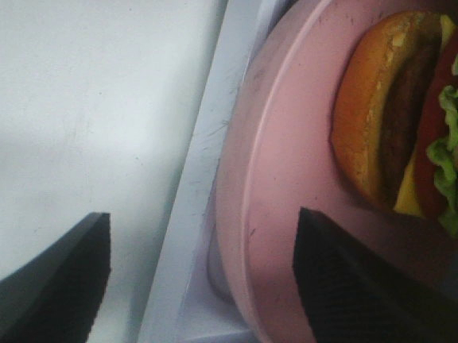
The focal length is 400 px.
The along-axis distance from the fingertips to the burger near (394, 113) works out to 9.3 cm.
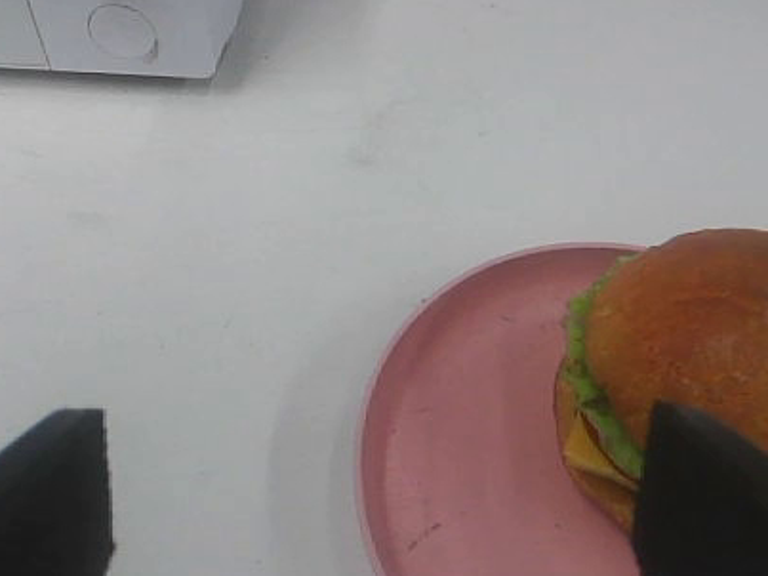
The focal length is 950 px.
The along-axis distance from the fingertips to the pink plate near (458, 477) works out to 22.0 cm.
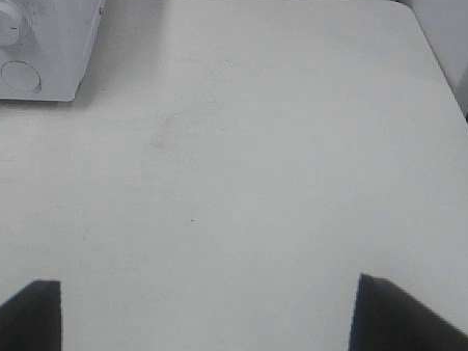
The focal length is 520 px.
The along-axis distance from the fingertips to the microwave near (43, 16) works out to 37.3 cm.
